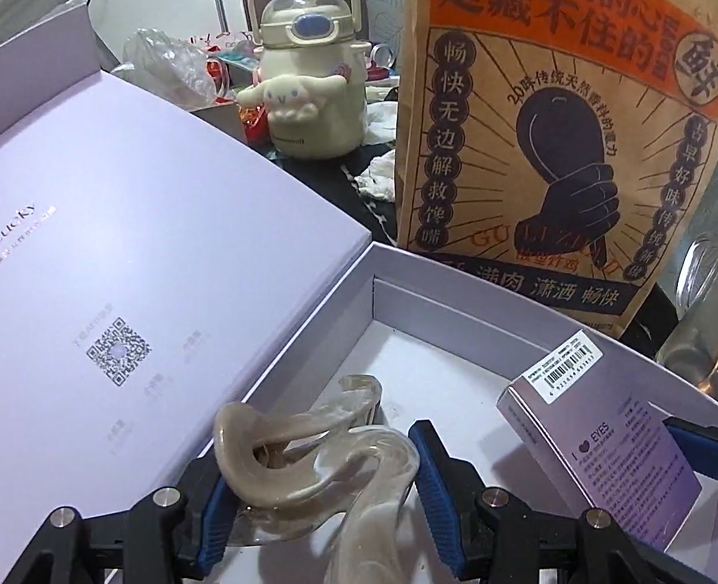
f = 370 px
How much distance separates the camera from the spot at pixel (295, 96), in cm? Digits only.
26.4
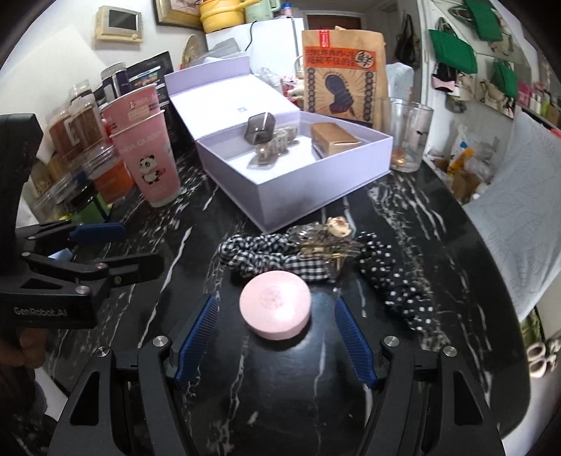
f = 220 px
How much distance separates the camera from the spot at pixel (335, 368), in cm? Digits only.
12.3
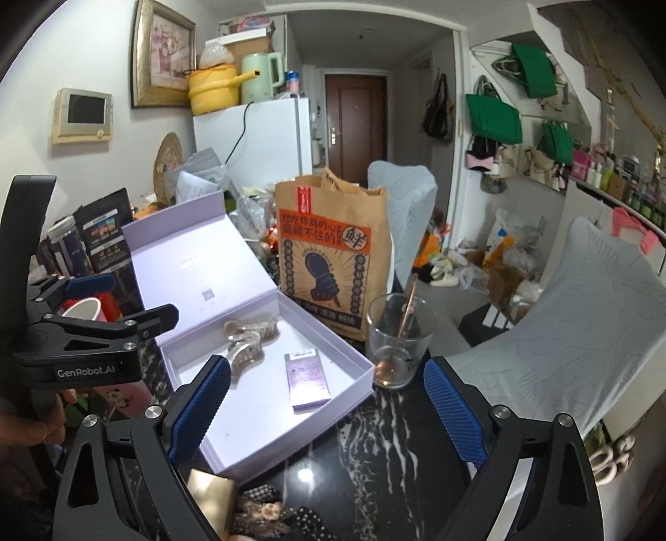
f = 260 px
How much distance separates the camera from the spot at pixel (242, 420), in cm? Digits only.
28.8
